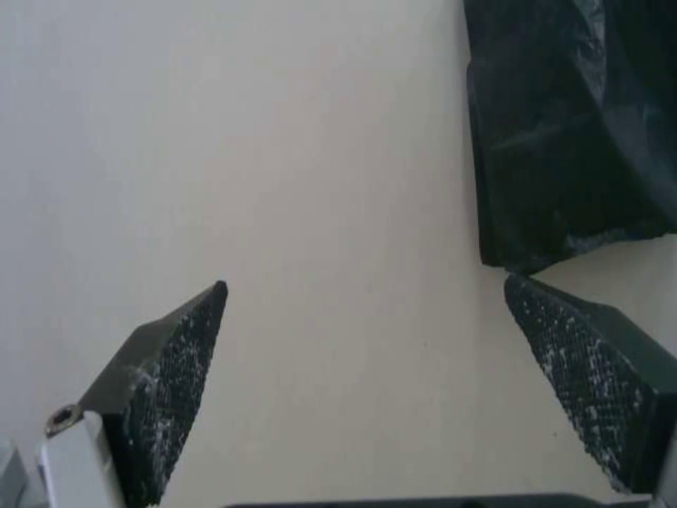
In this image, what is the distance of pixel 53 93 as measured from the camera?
493 mm

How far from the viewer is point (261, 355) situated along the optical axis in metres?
0.571

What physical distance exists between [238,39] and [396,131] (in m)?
0.233

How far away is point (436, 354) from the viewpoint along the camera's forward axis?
0.549m

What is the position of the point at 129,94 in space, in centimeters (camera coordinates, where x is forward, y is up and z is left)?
(48.7, 17.5, 29.8)

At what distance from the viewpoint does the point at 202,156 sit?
0.500 m

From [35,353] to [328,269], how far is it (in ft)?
1.757

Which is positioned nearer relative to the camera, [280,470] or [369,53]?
[369,53]

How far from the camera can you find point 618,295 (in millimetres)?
514

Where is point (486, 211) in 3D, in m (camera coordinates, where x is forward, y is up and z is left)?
(0.468, 0.048, -0.203)

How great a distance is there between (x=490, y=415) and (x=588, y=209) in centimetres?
29.2

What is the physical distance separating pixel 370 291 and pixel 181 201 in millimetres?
305

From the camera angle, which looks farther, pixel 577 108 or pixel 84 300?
pixel 84 300

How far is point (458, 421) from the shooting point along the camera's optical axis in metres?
0.574

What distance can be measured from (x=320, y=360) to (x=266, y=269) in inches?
5.58

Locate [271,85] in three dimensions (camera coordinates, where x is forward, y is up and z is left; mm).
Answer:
(471, 178, 92)

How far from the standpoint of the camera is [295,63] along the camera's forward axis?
0.462 m

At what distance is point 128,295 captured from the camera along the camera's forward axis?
0.564m

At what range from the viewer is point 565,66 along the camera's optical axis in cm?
38.4

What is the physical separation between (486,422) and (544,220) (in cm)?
28.0
